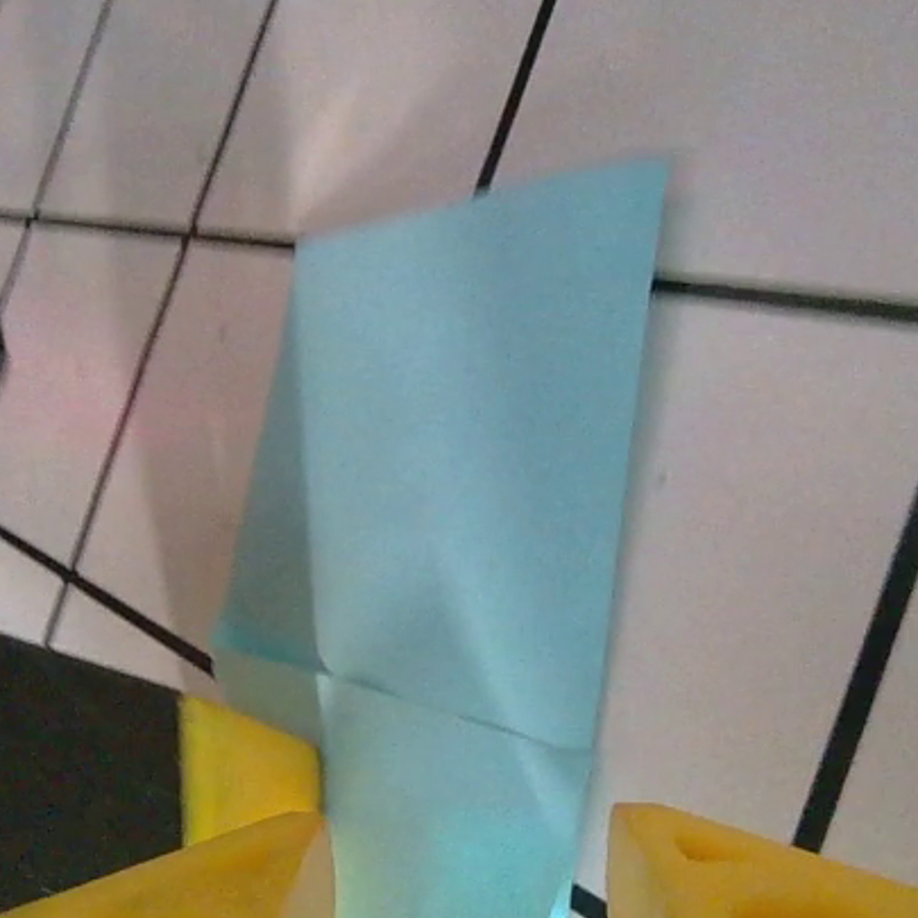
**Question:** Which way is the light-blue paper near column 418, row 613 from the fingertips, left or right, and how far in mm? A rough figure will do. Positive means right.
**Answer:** -8

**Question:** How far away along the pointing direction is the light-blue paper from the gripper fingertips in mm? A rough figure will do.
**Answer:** 78

